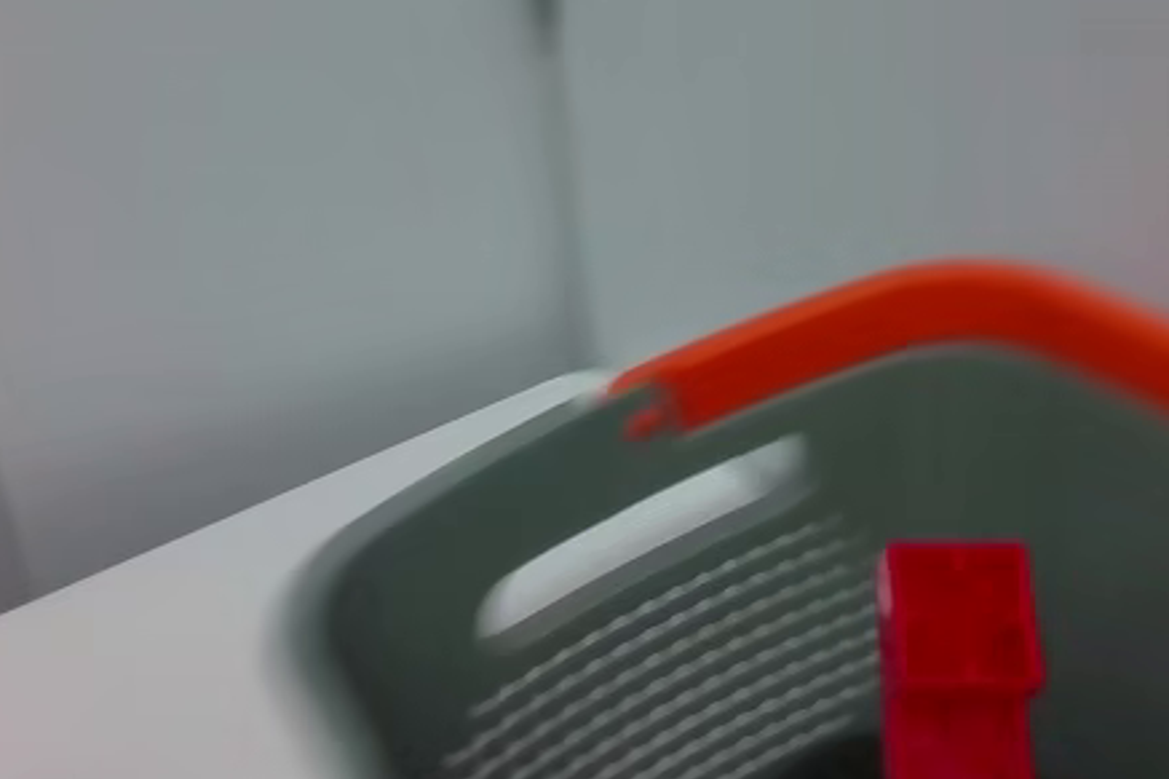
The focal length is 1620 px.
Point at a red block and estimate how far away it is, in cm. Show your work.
Pixel: (956, 662)
Edges: (884, 683), (1039, 683)
Size in the image = 1039 - 884 = 155 px
Real size ≈ 2.9 cm
Distance from the camera = focal length · real size / size in the image = 1620 · 2.9 / 155 = 30.3 cm
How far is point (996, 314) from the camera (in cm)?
48.4
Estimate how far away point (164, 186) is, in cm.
72.4
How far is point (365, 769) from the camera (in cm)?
38.6
